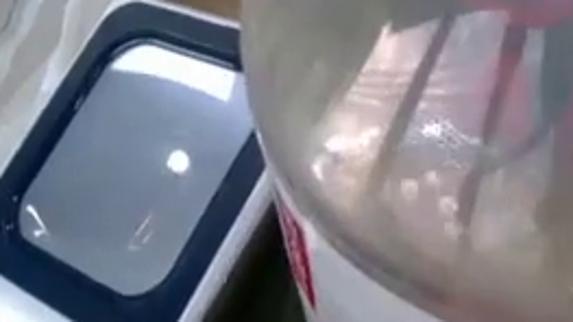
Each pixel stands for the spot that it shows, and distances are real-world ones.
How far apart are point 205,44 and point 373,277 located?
0.524 feet

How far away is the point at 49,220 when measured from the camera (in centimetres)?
21.4

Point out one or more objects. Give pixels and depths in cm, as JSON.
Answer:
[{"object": "scanner", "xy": [131, 203], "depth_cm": 20.1}]

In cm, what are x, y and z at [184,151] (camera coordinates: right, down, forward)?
(-2.6, -0.2, 20.0)

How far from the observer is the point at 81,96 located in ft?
0.752

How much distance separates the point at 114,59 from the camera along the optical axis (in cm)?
23.0

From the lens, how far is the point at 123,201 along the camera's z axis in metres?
0.203

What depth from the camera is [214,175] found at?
190mm

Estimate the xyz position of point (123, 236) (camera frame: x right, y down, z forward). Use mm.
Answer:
(-41, 20, 198)

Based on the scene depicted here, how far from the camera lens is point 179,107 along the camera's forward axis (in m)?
0.208

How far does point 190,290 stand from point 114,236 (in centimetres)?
3.4

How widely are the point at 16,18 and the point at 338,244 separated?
1.191ft

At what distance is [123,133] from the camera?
21.5 centimetres

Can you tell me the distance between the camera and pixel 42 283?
20.5 centimetres
